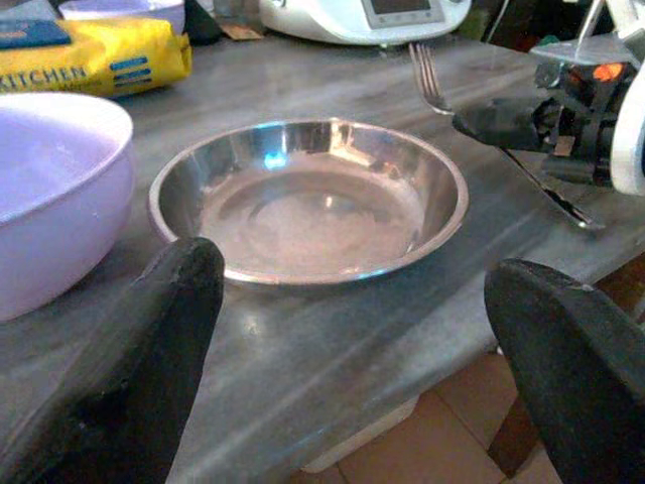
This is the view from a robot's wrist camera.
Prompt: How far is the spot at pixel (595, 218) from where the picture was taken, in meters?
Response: The spot at pixel (595, 218) sits about 0.232 m away.

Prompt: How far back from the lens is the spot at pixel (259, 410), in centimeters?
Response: About 14.3 cm from the camera.

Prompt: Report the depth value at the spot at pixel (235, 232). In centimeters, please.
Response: Approximately 21.1 cm.

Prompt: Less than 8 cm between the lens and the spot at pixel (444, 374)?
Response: no

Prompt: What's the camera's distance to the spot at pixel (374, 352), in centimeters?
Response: That's 16.3 cm.

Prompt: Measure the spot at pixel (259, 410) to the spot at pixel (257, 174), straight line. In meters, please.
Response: I'd say 0.144 m.

